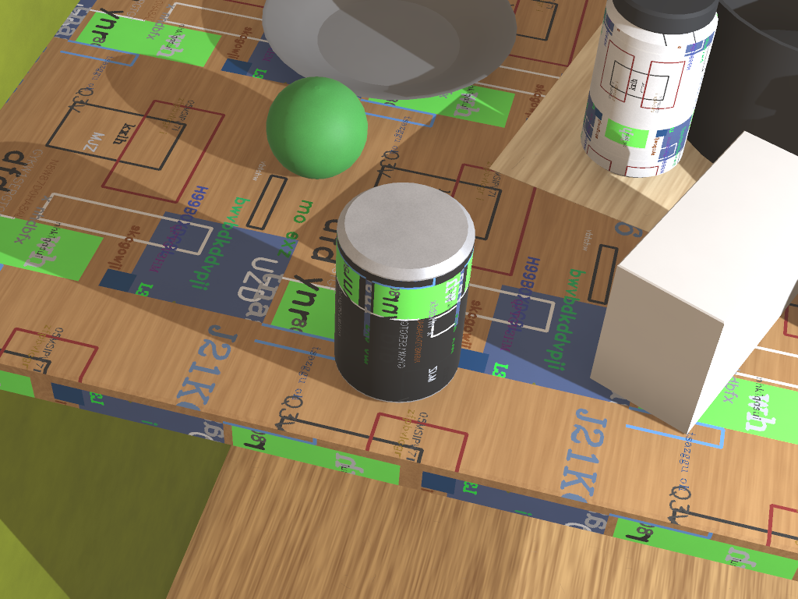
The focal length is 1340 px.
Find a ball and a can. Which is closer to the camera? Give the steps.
Ball: at (316, 127), depth ≈ 84.7 cm
Can: at (401, 290), depth ≈ 69.7 cm
Compare the depths: 69.7 < 84.7
Closer: can
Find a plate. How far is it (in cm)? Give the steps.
Position in the image: (392, 43)
Opposite edges: (273, 49), (510, 49)
Span in the image = 510 - 273 = 237 px
Real span ≈ 17.0 cm
Distance = focal length · real span / span in the image = 1340 · 17.0 / 237 = 96.1 cm
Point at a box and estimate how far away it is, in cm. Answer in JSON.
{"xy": [704, 285], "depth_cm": 71.1}
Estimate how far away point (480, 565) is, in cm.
170.5
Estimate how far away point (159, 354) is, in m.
0.79
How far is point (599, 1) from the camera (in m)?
1.05
